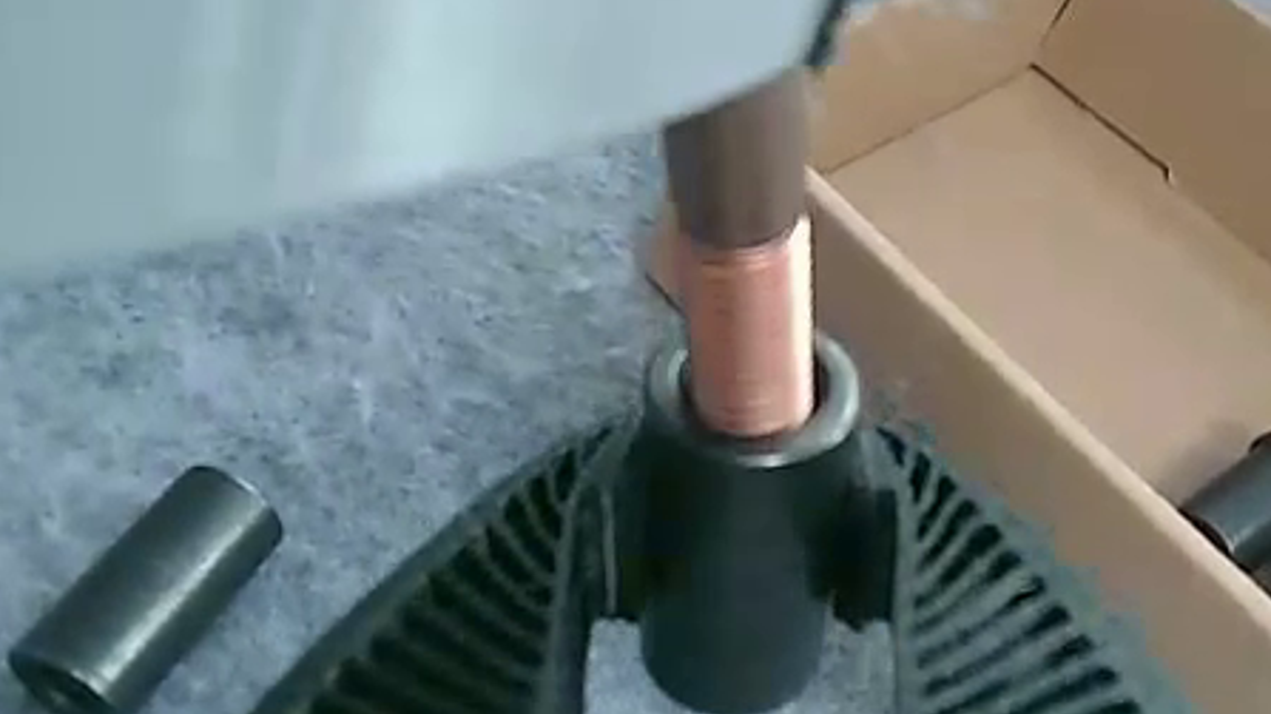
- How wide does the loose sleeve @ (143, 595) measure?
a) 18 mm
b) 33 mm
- a
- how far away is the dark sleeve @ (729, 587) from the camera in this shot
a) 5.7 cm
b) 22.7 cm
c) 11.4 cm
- c
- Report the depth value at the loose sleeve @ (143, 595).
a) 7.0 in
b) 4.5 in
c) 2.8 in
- a
